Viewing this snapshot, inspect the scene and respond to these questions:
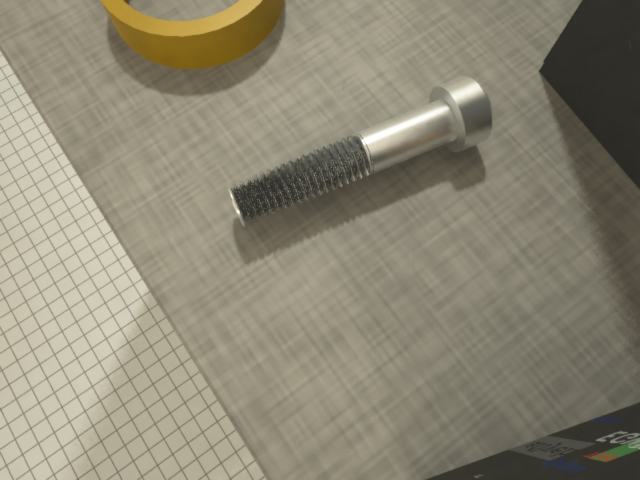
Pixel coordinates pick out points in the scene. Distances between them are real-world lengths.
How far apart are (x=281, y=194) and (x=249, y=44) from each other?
93 millimetres

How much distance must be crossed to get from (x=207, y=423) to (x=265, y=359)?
938 millimetres

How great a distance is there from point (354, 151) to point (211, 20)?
9.5 cm

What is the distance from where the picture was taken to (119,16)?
23.5cm

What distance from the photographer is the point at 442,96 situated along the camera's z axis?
0.22m

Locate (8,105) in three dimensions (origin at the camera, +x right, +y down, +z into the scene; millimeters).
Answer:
(-815, -352, 1302)

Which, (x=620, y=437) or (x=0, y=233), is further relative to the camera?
(x=0, y=233)

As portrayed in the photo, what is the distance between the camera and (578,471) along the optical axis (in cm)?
13.9

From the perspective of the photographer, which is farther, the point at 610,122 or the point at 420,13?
the point at 420,13

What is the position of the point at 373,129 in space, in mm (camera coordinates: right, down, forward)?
(23, -48, 215)

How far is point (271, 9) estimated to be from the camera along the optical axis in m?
0.25

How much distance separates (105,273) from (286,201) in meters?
1.07

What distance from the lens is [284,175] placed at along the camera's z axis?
0.21 meters

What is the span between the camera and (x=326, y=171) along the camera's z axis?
0.21m

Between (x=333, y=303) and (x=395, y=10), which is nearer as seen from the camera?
(x=333, y=303)

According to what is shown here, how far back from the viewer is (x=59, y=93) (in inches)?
9.85

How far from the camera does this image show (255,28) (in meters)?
0.25
